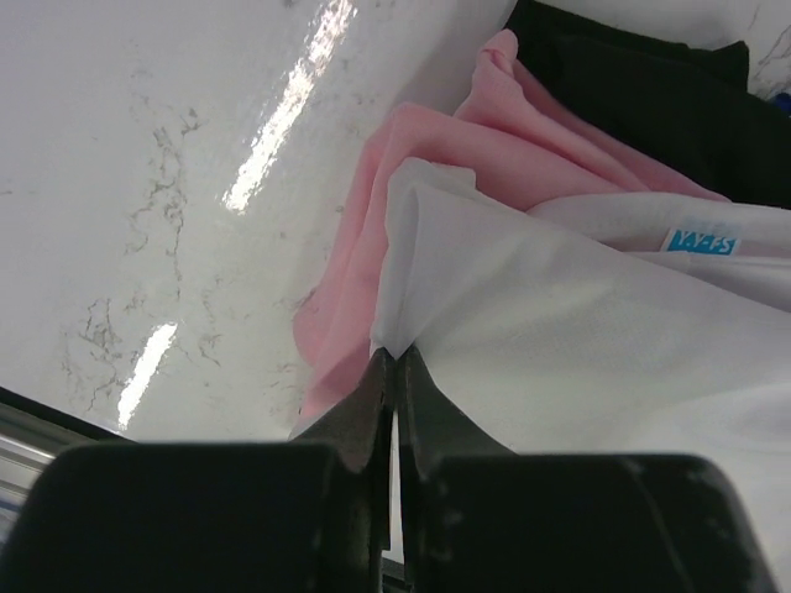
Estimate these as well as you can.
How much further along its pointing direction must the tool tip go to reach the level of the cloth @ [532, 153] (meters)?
0.056 meters along the approach axis.
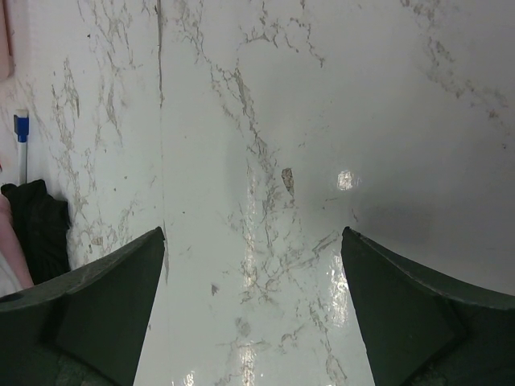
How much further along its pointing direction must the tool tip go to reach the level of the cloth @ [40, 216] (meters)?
0.129 meters along the approach axis.
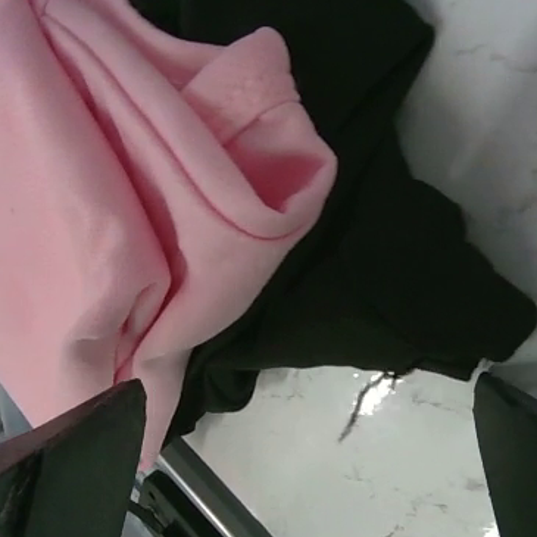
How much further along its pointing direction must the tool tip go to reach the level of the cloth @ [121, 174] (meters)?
0.026 meters along the approach axis.
